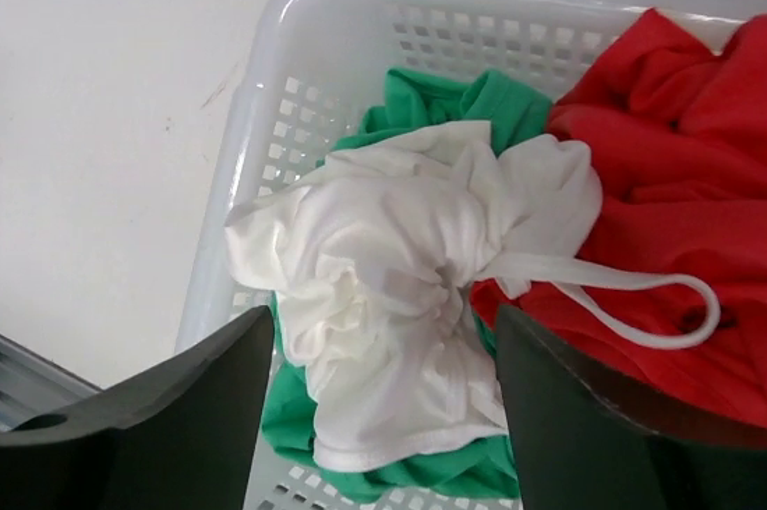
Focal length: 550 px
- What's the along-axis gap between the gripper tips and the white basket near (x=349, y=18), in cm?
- 15.3 cm
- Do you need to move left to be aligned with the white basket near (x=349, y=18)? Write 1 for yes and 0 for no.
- 1
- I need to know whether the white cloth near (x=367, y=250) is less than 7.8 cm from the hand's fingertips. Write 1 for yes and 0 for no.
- 1
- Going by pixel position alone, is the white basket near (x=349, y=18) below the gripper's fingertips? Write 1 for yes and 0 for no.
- 0
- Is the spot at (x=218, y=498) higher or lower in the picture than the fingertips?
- lower
